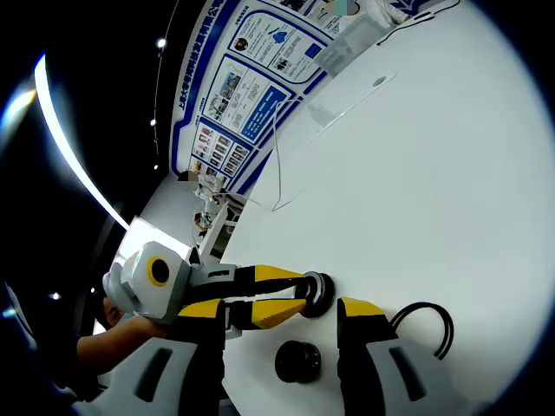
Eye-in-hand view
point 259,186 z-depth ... 75 centimetres
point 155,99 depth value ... 196 centimetres
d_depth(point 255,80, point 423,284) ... 172 centimetres
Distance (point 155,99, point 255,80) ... 169 centimetres
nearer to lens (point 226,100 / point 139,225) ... point 226,100
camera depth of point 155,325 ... 14 centimetres
